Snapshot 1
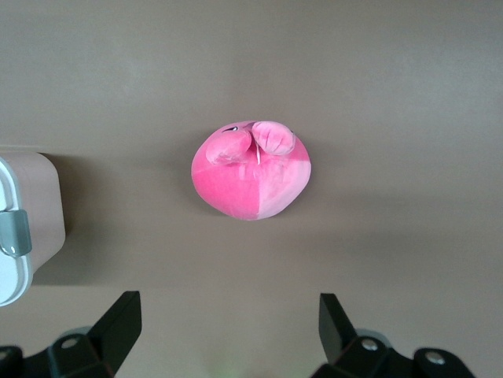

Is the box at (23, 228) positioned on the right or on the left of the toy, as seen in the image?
left
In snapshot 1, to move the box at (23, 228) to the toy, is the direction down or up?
up
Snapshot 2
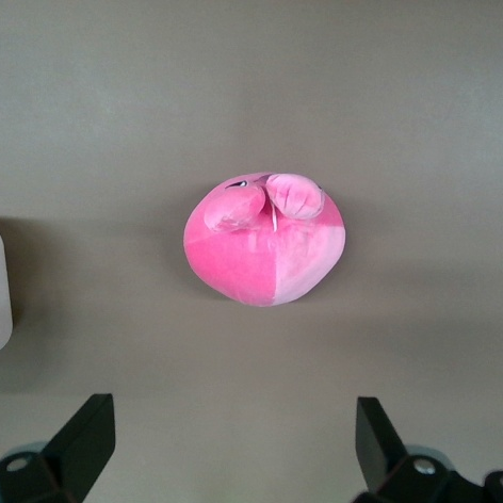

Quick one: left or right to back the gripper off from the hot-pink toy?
left
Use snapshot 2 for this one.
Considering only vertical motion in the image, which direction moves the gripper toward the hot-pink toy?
up
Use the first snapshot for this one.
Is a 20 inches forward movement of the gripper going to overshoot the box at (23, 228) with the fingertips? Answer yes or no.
yes
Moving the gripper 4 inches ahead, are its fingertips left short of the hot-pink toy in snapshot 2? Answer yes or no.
yes
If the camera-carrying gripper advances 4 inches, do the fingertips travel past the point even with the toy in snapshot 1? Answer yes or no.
no
